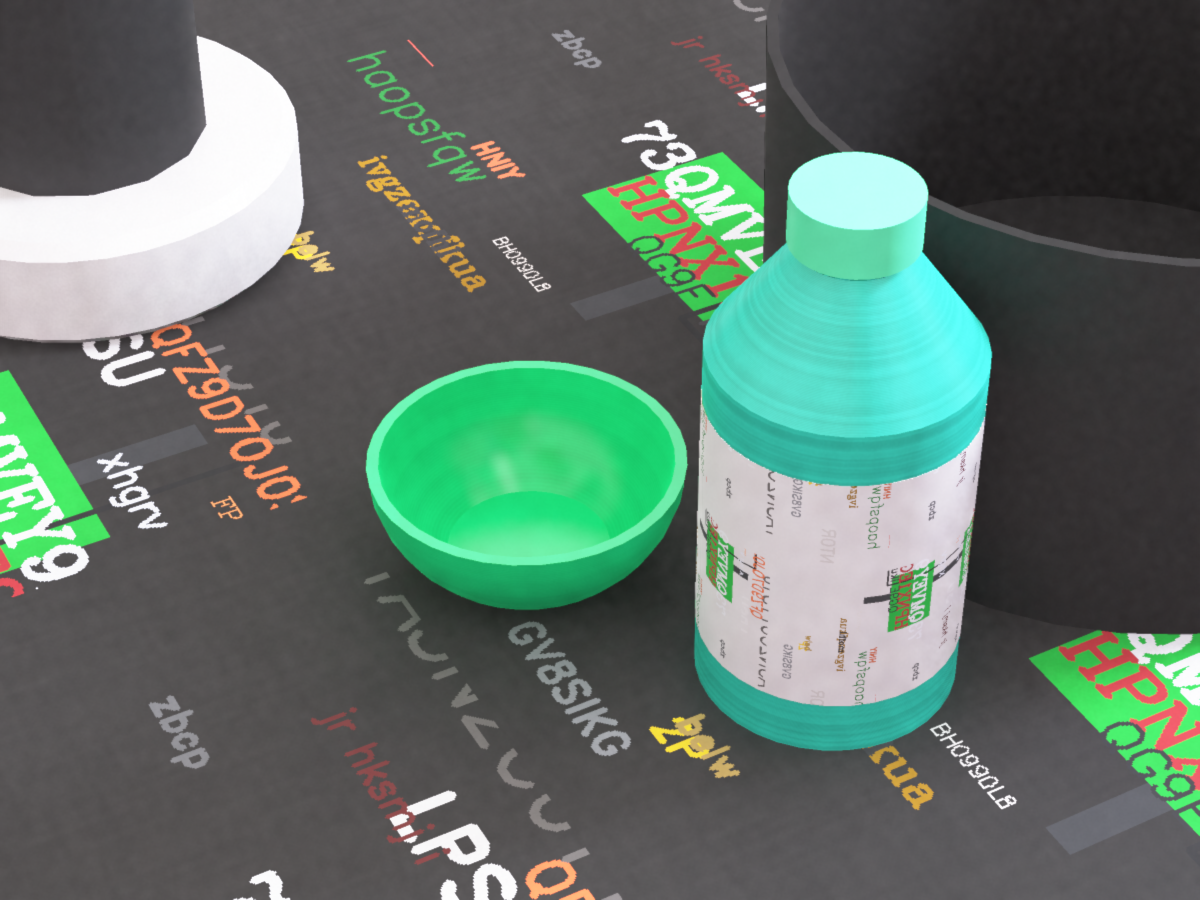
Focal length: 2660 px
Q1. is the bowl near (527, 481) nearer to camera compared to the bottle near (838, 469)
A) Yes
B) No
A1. B

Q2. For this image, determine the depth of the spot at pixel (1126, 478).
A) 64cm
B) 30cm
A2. A

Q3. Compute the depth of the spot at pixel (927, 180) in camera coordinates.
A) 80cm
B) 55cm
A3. A

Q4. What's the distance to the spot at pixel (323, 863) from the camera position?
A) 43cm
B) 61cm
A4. B

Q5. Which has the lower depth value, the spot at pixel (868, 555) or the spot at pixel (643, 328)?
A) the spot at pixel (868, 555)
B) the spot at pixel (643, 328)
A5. A

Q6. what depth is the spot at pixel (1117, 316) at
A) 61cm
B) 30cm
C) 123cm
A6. A

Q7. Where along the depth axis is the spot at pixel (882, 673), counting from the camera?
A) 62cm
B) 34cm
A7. A

